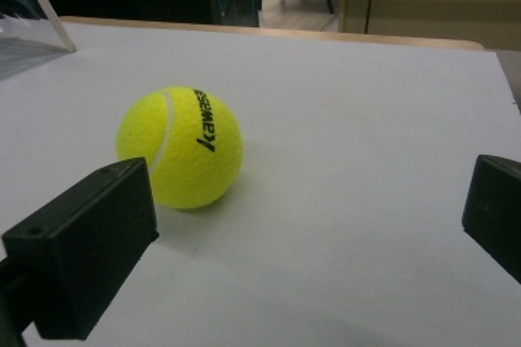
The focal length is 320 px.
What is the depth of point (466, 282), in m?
0.14
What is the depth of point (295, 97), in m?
0.29
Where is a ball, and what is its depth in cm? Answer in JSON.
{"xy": [180, 148], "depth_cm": 14.6}
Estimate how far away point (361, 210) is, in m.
0.18
